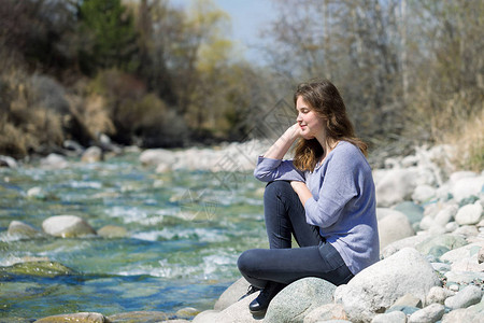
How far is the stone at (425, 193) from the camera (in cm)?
722.7
